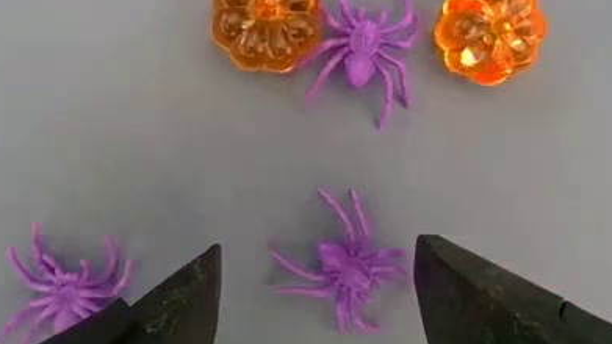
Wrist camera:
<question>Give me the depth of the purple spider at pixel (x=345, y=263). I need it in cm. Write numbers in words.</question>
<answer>twelve centimetres</answer>
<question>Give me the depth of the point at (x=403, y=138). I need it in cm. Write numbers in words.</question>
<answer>twelve centimetres</answer>
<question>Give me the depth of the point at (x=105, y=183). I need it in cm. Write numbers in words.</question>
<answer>ten centimetres</answer>
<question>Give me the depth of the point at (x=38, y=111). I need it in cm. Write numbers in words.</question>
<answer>ten centimetres</answer>
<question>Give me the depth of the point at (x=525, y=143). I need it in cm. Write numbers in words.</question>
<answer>twelve centimetres</answer>
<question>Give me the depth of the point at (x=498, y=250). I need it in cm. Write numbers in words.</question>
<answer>twelve centimetres</answer>
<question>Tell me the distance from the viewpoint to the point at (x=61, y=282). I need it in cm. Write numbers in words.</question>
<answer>ten centimetres</answer>
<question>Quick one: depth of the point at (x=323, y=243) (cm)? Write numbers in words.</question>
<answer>twelve centimetres</answer>
